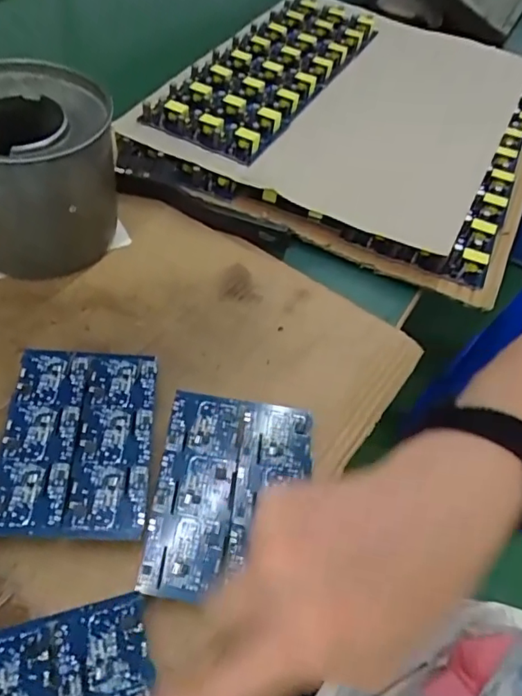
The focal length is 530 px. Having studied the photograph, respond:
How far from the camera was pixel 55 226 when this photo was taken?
0.41 m

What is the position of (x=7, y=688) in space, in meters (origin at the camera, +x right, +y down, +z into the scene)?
(-0.123, 0.166, 0.239)

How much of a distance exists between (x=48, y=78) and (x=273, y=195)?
219 mm

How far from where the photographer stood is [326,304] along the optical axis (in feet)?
1.53

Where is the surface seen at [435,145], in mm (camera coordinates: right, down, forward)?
(303, -353, 999)

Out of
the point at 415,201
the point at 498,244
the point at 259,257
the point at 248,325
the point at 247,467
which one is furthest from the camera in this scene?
the point at 415,201

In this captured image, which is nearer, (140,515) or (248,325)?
(140,515)

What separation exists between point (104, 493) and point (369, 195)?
924mm

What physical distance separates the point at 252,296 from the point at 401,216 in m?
0.84

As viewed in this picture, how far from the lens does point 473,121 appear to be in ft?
3.12

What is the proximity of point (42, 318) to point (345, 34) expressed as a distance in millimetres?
595

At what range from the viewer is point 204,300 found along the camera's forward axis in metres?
0.45

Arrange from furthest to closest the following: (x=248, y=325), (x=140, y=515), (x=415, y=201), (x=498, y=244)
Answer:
(x=415, y=201)
(x=498, y=244)
(x=248, y=325)
(x=140, y=515)

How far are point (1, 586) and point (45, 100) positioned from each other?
1.188 ft

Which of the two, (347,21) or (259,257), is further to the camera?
(347,21)

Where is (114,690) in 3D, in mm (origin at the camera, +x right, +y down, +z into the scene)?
(-71, 166, 243)

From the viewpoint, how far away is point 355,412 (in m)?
0.40

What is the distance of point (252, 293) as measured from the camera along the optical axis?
45.7 centimetres

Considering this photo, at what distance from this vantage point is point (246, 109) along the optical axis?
586 millimetres

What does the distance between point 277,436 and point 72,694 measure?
0.612ft

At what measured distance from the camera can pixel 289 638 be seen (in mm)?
167

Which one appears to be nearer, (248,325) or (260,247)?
(248,325)

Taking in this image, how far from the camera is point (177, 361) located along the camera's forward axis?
412 millimetres
